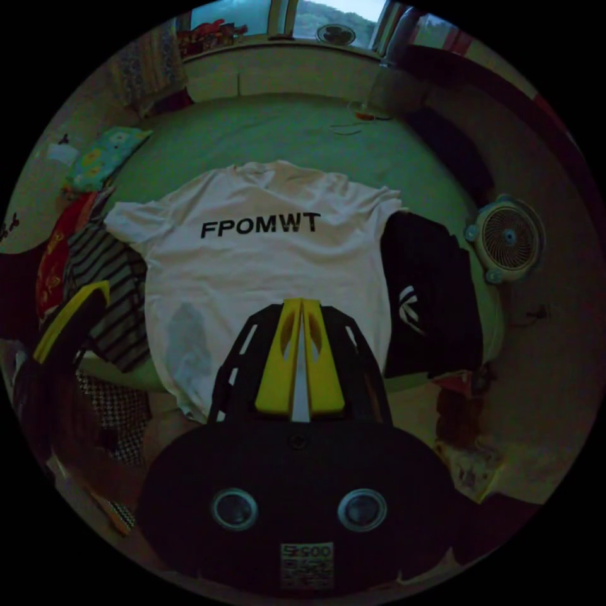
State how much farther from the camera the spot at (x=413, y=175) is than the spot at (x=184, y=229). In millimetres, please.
178
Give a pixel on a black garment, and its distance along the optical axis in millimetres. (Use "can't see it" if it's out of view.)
(x=428, y=296), 373 mm
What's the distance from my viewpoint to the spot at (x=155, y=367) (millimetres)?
385
